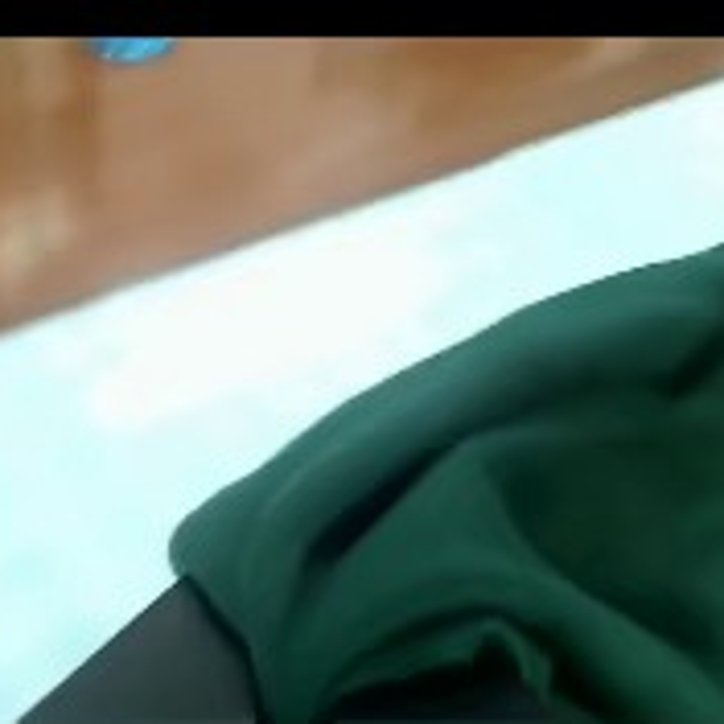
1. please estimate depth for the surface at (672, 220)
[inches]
Somewhere near 46.2 inches.
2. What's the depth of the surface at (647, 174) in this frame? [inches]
Depth: 48.5 inches.
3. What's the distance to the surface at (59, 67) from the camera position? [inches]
Roughly 39.9 inches from the viewpoint.
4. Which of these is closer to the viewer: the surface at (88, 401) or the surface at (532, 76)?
The surface at (88, 401) is nearer the lens.
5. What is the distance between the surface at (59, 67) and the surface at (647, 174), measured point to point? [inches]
Roughly 27.4 inches in a straight line.
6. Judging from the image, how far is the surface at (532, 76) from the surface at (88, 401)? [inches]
My estimate is 28.2 inches.
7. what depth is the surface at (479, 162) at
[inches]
The depth is 46.6 inches.
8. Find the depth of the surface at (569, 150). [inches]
48.8 inches or so.
